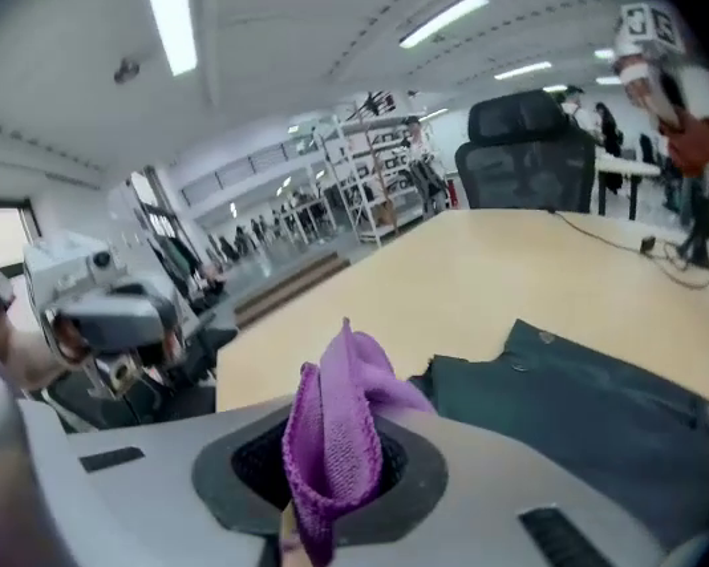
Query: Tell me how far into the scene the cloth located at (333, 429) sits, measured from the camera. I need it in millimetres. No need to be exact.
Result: 68 mm.
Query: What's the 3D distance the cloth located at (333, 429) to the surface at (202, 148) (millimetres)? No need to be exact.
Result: 4993 mm.
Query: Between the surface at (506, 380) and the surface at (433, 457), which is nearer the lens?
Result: The surface at (433, 457).
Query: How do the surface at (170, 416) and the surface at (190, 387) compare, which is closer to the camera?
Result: The surface at (170, 416).
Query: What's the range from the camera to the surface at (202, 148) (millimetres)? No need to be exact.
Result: 2941 mm.
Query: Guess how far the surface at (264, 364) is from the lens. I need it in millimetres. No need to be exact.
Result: 346 mm.
